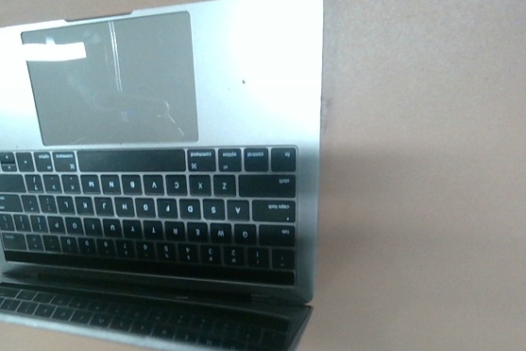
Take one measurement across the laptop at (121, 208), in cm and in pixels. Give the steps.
Actual span: about 21.5 cm
Endpoints: (117, 341), (127, 13)
Span in the image = sqrt((127 - 117)^2 + (341 - 13)^2) = 328 px
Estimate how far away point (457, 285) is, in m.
0.255
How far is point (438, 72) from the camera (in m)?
0.219
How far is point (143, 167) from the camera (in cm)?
27.9
